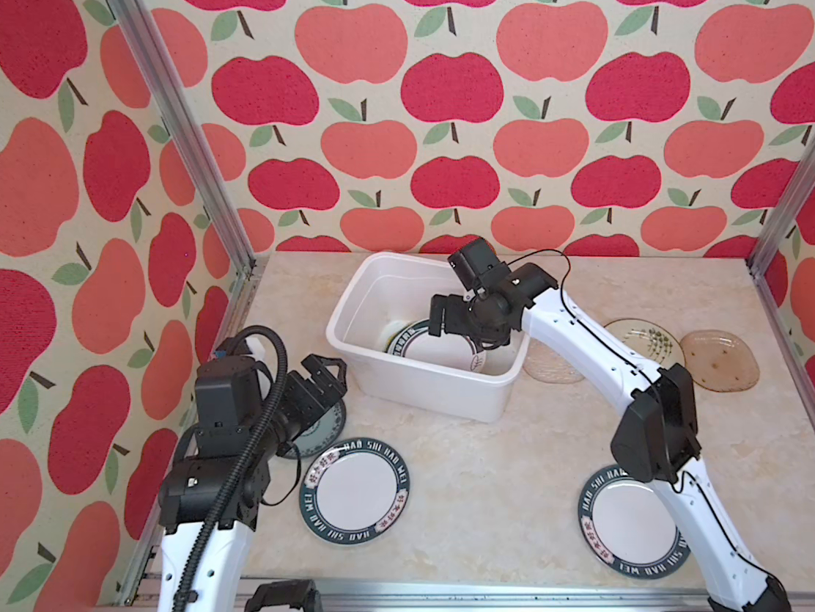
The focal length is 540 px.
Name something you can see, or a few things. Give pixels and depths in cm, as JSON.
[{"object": "beige speckled plate", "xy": [720, 360], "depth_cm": 106.9}]
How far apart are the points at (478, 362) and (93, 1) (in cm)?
82.1
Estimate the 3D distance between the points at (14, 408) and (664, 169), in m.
1.127
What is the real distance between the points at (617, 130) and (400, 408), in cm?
67.5
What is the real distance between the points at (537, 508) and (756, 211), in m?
0.804
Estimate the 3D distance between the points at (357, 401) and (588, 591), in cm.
50.3
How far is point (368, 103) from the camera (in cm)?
99.2
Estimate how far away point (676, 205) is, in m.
1.174
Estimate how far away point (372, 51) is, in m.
0.919
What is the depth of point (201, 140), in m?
1.027
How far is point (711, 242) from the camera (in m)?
1.236
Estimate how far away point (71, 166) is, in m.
0.738
